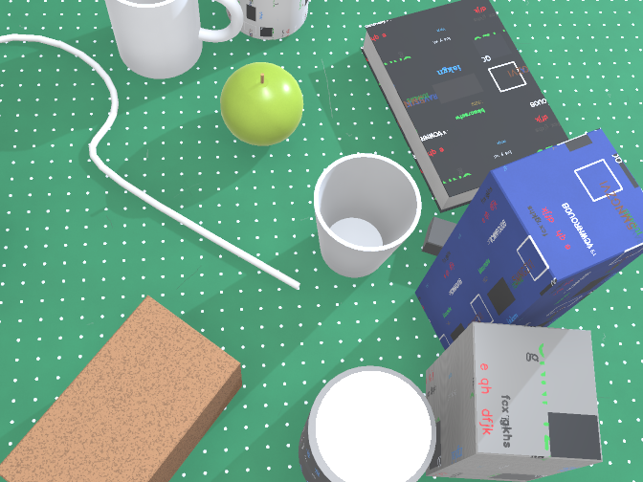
**Question:** Say whether the spot at (454, 151) sits closer to the lens than the spot at (341, 446) does.
**Answer:** No.

**Question:** Say whether the spot at (373, 40) sits closer to the lens than the can at (367, 429) does.
**Answer:** No.

**Question:** Say whether the spot at (53, 469) sits closer to the lens than the spot at (377, 339) does.
**Answer:** Yes.

**Question:** Say whether the spot at (421, 113) sits closer to the lens than the box at (540, 239) does.
**Answer:** No.

**Question:** How far is the spot at (526, 159) from where the picture was taken, in cm? Just the number.
**Answer:** 39.0

**Question:** what's the real distance the box at (540, 239) to the can at (367, 429)
Use cm. Just the number.
**Answer:** 14.4

**Question:** What is the direct line distance between the spot at (373, 40) and the spot at (377, 339), in cm? Just the number.
**Answer:** 25.1

